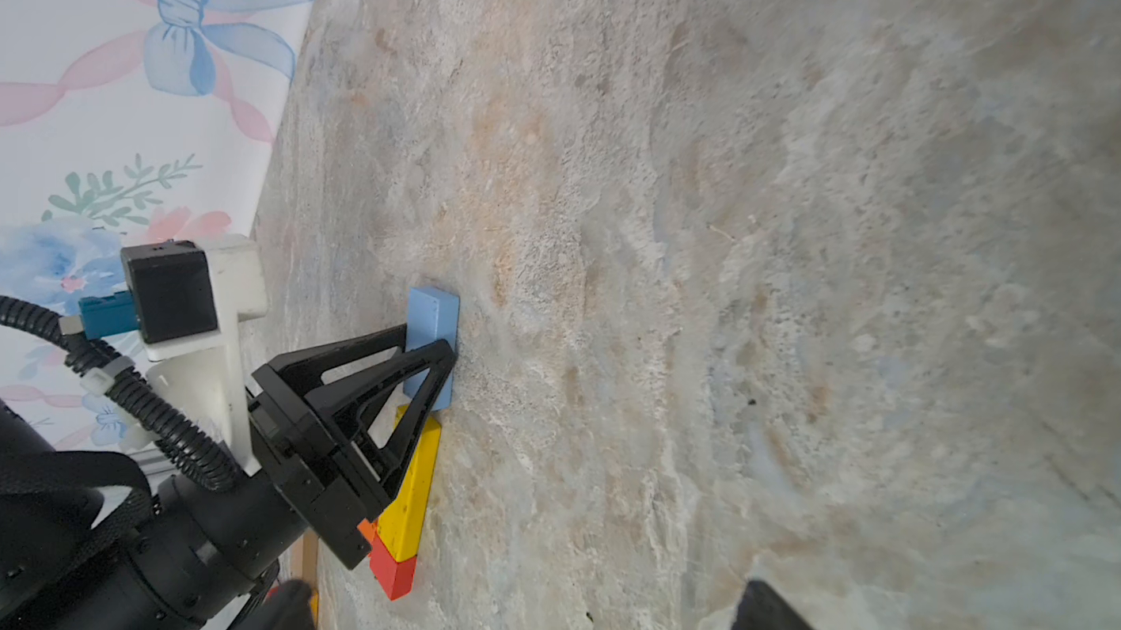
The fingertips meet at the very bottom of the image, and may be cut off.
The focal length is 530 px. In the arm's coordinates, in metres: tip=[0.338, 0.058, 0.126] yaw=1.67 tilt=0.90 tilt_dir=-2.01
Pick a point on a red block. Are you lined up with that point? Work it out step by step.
Red block: pixel (397, 573)
Where the gripper would land, going straight down: (792, 462)
Gap right in the image ~ -0.233 m
Gap up in the image ~ -0.121 m
Image right, in the arm's axes = (cos(yaw), sin(yaw)) = (cos(1.67), sin(1.67)) = (-0.099, 0.995)
Image up, in the arm's axes = (-sin(yaw), cos(yaw)) = (-0.995, -0.099)
Move = gap right * image right + gap up * image up = -0.233 * (-0.099, 0.995) + (-0.121) * (-0.995, -0.099) = (0.143, -0.220) m
Goal = tip + move = (0.338, 0.058) + (0.143, -0.220) = (0.481, -0.162) m
Distance to move = sqrt(0.143**2 + (-0.220)**2) = 0.262 m
Lined up (within 0.02 m)? 0.262 >= 0.02, so no
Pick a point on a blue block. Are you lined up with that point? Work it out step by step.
Blue block: pixel (433, 305)
Where the gripper would land, going straight down: (792, 462)
Gap right in the image ~ -0.191 m
Gap up in the image ~ 0.040 m
Image right, in the arm's axes = (cos(yaw), sin(yaw)) = (cos(1.67), sin(1.67)) = (-0.099, 0.995)
Image up, in the arm's axes = (-sin(yaw), cos(yaw)) = (-0.995, -0.099)
Move = gap right * image right + gap up * image up = -0.191 * (-0.099, 0.995) + 0.040 * (-0.995, -0.099) = (-0.021, -0.194) m
Goal = tip + move = (0.338, 0.058) + (-0.021, -0.194) = (0.317, -0.136) m
Distance to move = sqrt((-0.021)**2 + (-0.194)**2) = 0.195 m
Lined up (within 0.02 m)? 0.195 >= 0.02, so no
